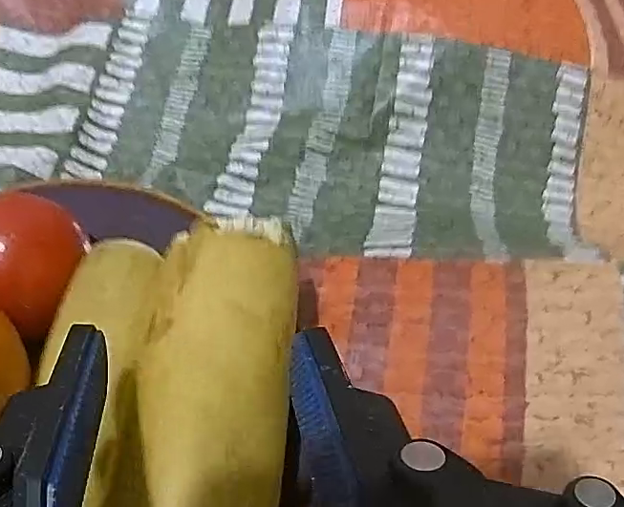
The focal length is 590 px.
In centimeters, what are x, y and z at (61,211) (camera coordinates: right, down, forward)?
(-7.6, -1.2, 16.8)

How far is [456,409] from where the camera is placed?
0.16 meters

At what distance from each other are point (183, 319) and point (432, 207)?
13.5 centimetres

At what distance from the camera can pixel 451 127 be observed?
9.52 inches

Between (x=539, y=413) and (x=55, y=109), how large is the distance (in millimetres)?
228

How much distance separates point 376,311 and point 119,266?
0.08m

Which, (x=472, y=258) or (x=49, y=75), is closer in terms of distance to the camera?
(x=472, y=258)

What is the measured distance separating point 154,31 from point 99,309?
168 millimetres

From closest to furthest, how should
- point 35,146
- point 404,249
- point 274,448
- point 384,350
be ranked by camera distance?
point 274,448
point 384,350
point 404,249
point 35,146

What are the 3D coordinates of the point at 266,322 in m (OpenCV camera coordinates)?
(-0.010, 0.015, 0.133)

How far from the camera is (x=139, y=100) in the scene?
0.25 metres

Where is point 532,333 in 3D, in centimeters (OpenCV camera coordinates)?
(6.8, 2.5, 17.1)

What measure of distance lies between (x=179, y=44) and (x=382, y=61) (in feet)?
0.32

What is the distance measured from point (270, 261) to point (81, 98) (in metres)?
0.16

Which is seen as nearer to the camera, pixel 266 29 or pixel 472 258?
pixel 472 258

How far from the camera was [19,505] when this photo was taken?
0.07 meters

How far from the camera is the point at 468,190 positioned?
0.788ft

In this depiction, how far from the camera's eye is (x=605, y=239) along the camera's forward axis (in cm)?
22.9

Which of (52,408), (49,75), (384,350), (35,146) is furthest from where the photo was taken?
(49,75)

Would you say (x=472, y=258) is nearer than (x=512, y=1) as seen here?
Yes

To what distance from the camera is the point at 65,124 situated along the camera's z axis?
0.779 feet

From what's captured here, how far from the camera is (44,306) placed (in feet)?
0.52

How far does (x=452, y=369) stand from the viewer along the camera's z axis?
0.17 m
